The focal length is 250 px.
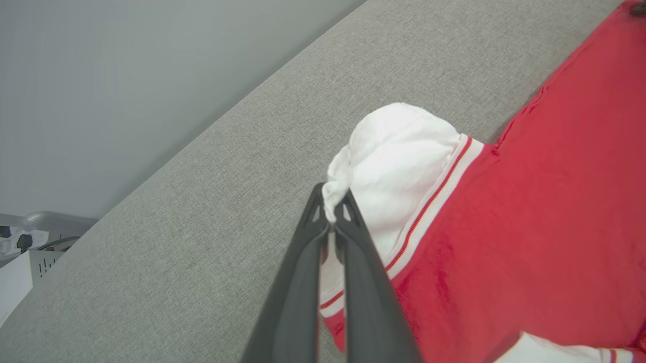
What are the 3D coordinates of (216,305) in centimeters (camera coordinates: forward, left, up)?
(18.7, 8.3, -10.3)

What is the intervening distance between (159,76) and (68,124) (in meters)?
0.145

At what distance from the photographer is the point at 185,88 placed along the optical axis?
417mm

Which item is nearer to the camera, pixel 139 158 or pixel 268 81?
pixel 268 81

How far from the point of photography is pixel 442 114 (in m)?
0.214

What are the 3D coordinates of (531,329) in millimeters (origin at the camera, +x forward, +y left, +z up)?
(153, -136, -104)

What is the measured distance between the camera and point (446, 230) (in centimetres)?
17.7

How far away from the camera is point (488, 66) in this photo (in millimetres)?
224

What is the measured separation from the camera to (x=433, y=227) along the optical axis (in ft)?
0.576

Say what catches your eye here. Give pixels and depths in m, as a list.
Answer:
- pale wall (126, 75): 0.346 m

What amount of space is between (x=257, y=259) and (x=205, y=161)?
4.56 inches

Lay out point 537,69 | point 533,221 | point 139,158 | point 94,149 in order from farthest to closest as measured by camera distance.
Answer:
1. point 139,158
2. point 94,149
3. point 537,69
4. point 533,221

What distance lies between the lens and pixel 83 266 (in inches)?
9.00

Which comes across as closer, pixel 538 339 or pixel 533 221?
pixel 538 339

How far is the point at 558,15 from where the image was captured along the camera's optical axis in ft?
0.770

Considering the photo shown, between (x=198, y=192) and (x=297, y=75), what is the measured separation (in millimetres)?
160

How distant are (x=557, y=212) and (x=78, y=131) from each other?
58.0 centimetres

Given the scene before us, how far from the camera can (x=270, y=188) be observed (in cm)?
21.5
